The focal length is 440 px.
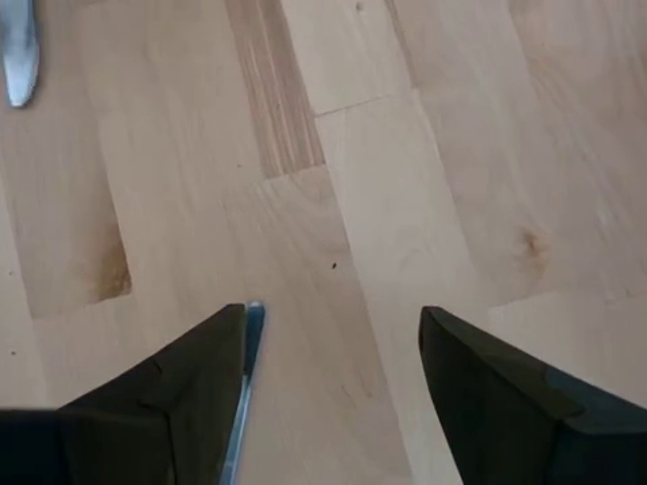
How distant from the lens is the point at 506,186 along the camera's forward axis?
186mm

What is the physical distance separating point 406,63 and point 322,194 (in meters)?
0.07

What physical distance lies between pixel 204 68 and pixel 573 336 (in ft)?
0.63

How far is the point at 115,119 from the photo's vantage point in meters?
0.18

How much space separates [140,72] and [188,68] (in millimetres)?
21

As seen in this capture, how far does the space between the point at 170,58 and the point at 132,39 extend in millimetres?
20

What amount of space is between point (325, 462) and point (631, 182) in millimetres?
170

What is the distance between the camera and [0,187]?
7.06 inches

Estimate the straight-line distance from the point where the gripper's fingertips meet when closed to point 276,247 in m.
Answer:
0.08

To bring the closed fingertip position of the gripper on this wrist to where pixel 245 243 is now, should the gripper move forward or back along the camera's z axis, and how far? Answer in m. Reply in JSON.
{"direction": "forward", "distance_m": 0.071}

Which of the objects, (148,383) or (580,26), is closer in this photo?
(148,383)

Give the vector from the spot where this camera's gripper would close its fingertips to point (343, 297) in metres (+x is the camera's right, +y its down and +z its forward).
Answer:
(0.005, 0.004, 0.071)

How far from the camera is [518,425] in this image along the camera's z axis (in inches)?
2.74

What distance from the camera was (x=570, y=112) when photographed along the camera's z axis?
0.19 m

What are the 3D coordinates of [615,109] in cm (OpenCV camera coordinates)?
(12.2, -5.6, 19.0)

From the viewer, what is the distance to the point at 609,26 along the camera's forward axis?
0.19m

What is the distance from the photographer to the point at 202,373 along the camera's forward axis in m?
0.07

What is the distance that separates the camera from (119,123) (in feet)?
0.60

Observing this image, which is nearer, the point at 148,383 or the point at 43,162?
the point at 148,383

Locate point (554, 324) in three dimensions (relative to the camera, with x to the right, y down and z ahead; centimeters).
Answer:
(9.3, 3.3, 18.2)

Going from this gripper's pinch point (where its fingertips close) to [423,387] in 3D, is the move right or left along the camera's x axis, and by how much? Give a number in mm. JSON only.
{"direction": "right", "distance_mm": 38}

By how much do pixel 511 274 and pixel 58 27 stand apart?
0.22 metres

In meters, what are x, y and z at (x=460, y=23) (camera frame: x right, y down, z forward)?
(0.058, -0.094, 0.191)

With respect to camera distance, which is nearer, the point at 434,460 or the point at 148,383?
the point at 148,383

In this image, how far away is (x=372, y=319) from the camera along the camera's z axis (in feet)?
0.59
